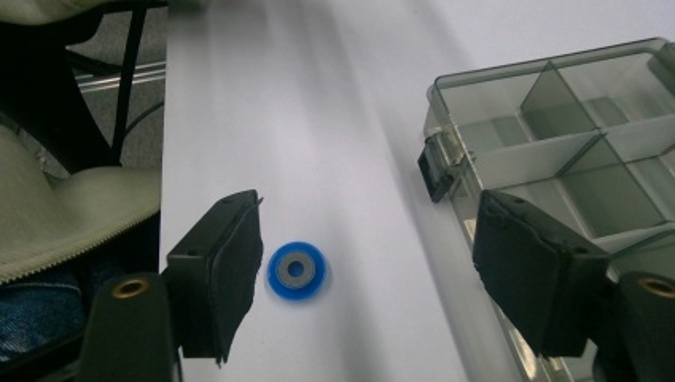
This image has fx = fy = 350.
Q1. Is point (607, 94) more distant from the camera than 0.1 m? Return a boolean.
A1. True

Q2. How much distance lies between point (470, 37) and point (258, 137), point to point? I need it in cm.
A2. ~16.9 cm

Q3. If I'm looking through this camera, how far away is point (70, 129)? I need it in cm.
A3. Close to 39.1 cm.

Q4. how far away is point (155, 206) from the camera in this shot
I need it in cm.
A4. It's about 25.7 cm away.

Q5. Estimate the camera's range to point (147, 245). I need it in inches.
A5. Roughly 10.4 in.

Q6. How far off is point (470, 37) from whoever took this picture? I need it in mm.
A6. Its depth is about 249 mm.

